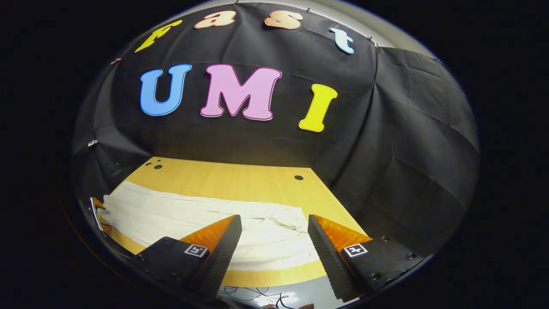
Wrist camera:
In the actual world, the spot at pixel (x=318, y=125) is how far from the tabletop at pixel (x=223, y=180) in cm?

Straight-line distance, the spot at pixel (x=318, y=125) to the tabletop at pixel (x=223, y=180): 69.1 centimetres.

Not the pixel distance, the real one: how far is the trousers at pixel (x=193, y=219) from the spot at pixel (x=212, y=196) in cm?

A string stretched from the trousers at pixel (x=193, y=219) to the spot at pixel (x=212, y=196) would measure 16.5 centimetres.

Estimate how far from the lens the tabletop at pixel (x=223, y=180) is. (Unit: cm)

The tabletop at pixel (x=223, y=180) lies at roughly 70.5 centimetres from the camera.

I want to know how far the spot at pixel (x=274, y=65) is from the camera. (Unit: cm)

In camera coordinates, the spot at pixel (x=274, y=65) has a depth of 58.2 centimetres.

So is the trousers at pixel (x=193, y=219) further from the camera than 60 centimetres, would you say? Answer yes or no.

no

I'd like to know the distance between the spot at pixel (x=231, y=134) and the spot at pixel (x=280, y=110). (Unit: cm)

The direct distance between the spot at pixel (x=231, y=134) and the spot at pixel (x=280, y=110) works out to 32.4 centimetres.

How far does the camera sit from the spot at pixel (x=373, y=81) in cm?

The distance from the camera to the spot at pixel (x=373, y=81) is 69.9 centimetres.

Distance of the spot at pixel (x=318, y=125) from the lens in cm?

From the viewpoint of this photo, the spot at pixel (x=318, y=125) is 83.9 centimetres away.

